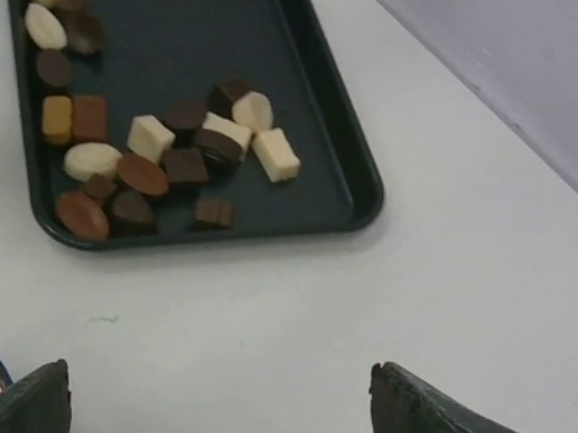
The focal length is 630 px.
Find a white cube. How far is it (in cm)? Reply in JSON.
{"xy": [272, 148], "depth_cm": 45.0}
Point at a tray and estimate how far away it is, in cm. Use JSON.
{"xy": [208, 16], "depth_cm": 52.1}
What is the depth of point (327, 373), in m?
0.397
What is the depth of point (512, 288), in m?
0.464
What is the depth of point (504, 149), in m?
0.532
